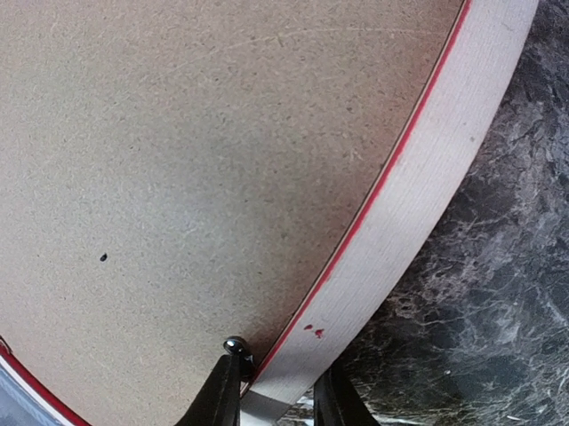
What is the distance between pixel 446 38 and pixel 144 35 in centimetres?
8.2

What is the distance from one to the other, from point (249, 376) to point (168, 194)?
0.06 m

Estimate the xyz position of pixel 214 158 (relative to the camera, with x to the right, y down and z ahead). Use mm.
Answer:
(-16, -15, 78)

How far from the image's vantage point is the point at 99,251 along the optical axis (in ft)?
0.32

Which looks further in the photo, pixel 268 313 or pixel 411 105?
pixel 268 313

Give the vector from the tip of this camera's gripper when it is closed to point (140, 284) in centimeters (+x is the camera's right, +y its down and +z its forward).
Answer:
(-4.7, -2.8, 0.2)

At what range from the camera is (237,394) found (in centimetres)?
8.2

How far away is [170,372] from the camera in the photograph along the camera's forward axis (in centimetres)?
10.5

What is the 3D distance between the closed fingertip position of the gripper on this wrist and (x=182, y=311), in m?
0.04

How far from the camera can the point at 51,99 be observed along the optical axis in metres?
0.08

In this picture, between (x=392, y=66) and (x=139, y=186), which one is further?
(x=139, y=186)

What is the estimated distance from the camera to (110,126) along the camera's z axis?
0.08 m

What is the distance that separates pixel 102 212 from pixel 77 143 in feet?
0.08

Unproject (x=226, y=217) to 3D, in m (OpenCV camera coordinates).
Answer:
(-0.014, 0.001, 0.083)

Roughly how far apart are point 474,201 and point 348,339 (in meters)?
0.05

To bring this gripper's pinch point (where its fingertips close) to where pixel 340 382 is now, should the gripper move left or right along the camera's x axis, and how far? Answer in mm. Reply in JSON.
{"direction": "right", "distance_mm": 17}

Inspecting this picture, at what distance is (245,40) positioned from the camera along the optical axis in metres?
0.07

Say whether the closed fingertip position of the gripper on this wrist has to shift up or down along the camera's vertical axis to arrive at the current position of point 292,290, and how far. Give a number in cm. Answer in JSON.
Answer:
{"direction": "up", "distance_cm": 3.0}

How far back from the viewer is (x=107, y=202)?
0.09 meters

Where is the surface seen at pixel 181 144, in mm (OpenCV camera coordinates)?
(-26, -19, 79)

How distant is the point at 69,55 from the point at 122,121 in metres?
0.04

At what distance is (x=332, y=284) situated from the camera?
68 millimetres

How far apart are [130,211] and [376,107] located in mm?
78

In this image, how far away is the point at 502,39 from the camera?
0.05m

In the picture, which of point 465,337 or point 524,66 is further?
point 465,337
